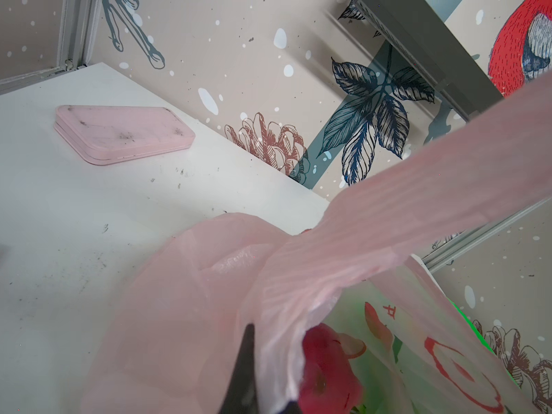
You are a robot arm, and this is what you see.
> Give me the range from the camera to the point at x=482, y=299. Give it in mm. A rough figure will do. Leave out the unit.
781
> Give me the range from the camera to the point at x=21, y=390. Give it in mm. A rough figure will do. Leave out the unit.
142
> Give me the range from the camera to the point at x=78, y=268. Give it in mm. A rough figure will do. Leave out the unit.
205
